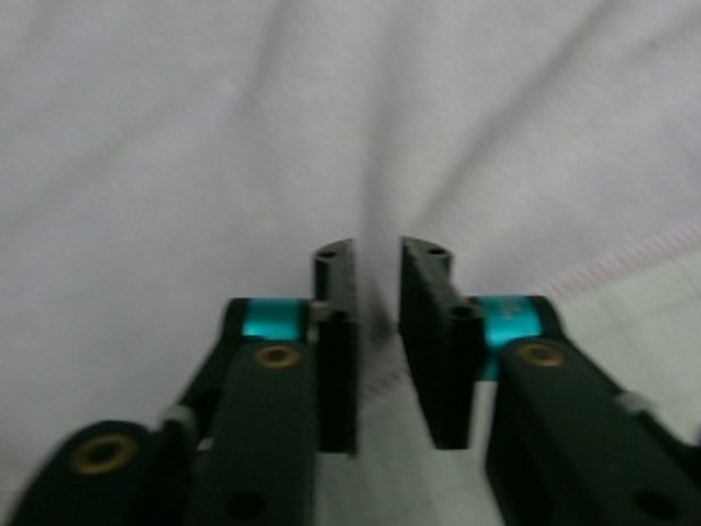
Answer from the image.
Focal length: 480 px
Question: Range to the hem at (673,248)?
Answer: 12.6 centimetres.

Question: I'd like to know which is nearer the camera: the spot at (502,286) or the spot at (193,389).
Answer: The spot at (193,389).

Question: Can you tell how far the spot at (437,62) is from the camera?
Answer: 15.6 centimetres.

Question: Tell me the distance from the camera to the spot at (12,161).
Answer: 14.1 centimetres.

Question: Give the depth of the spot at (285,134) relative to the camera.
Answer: 14.3 centimetres.

